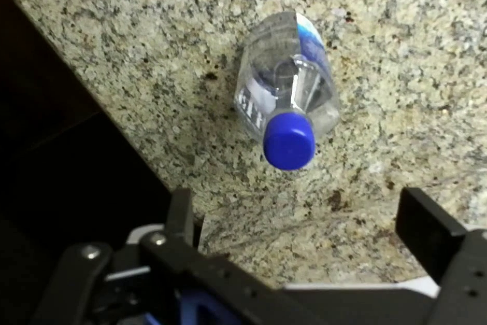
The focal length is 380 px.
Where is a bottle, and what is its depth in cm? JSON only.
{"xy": [288, 93], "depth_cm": 23.4}
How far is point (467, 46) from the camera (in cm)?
34.6
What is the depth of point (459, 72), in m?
0.360
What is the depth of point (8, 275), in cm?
200.7
